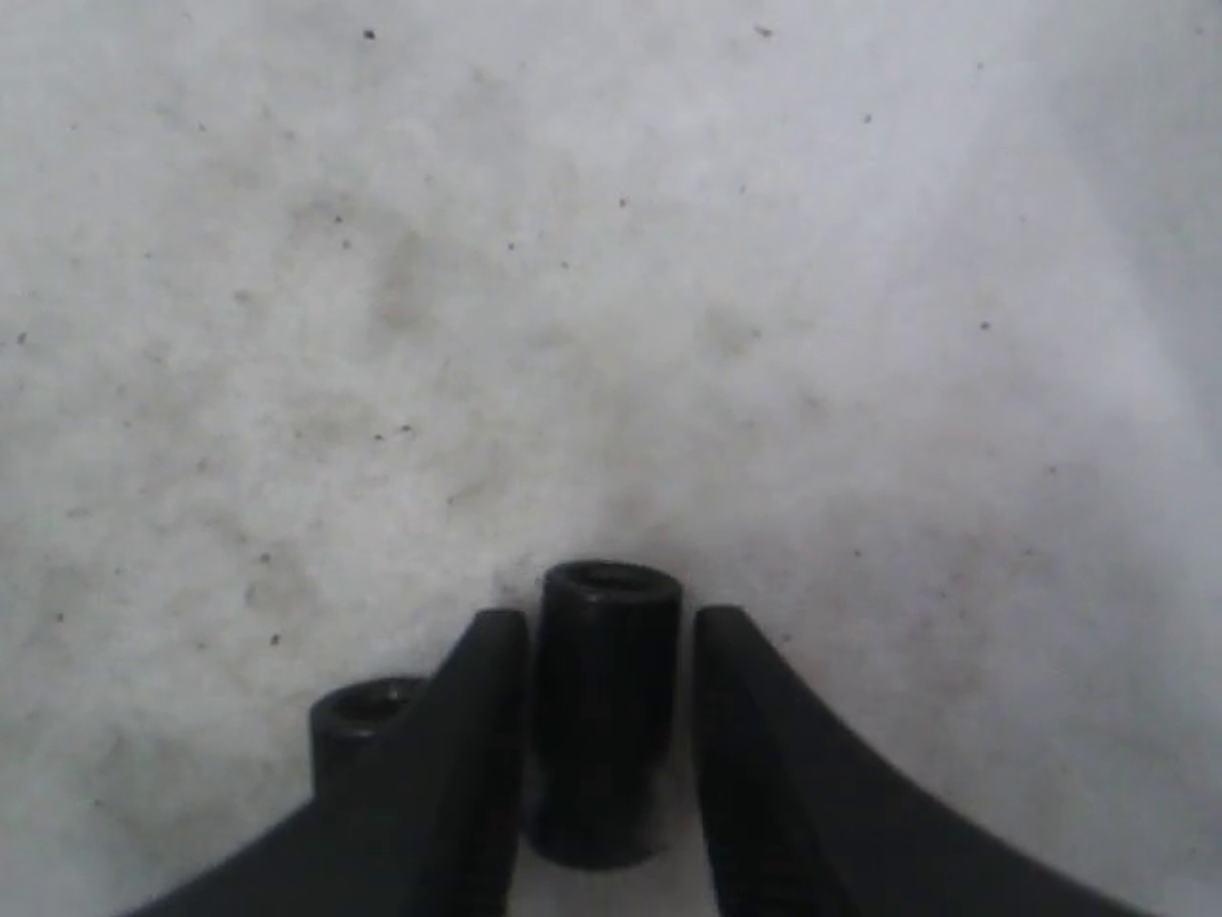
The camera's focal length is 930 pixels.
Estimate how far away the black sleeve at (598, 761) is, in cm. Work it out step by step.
Real size ≈ 3.6 cm
Opposite edges: (591, 870), (612, 563)
Size in pixels = √((612 - 591)² + (870 - 563)²) = 308 px
Distance = focal length · real size / size in pixels = 930 · 3.6 / 308 = 10.9 cm
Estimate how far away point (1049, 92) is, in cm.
12.3
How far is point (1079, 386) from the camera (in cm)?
12.6
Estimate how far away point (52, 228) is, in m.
0.119
